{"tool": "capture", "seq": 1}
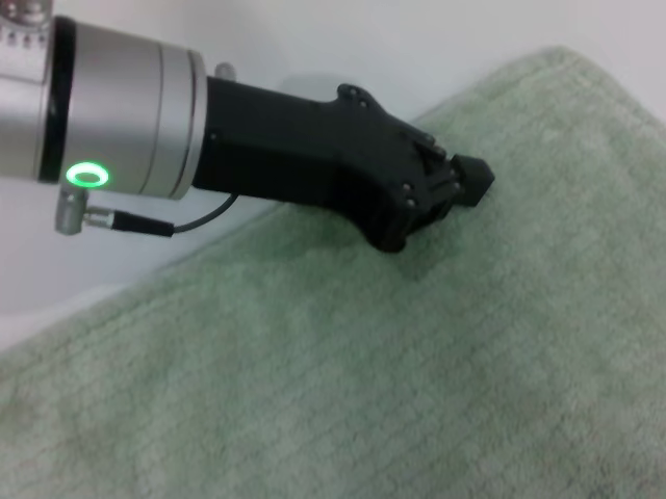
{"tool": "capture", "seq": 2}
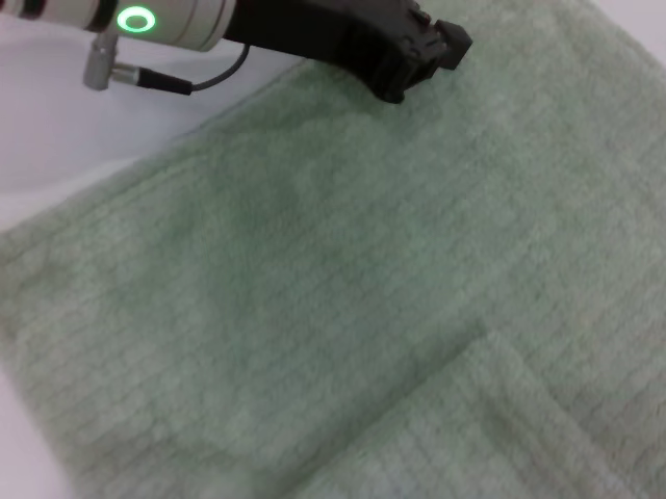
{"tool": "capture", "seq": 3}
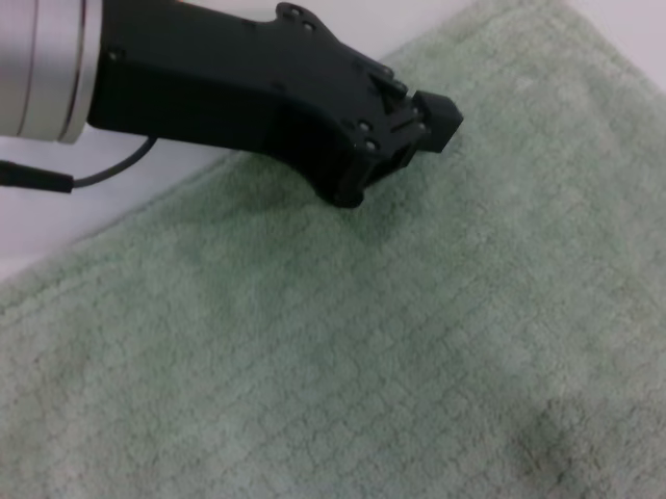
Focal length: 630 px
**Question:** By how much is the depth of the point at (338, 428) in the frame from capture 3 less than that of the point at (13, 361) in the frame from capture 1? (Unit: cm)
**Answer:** 5.6 centimetres

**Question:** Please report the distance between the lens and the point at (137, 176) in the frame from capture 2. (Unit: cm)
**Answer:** 31.6 centimetres

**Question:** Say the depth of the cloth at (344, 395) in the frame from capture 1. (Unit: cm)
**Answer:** 27.1 centimetres

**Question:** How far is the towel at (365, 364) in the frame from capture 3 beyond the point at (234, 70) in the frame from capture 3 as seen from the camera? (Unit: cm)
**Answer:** 4.1 centimetres

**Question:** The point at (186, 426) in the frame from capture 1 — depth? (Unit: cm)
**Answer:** 26.8 centimetres

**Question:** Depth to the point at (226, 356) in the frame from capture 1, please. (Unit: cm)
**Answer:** 28.1 centimetres

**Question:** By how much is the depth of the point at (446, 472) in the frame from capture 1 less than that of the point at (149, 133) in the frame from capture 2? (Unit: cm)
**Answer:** 7.7 centimetres

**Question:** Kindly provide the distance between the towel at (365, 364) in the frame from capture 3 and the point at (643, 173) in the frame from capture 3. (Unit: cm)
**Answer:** 14.9 centimetres

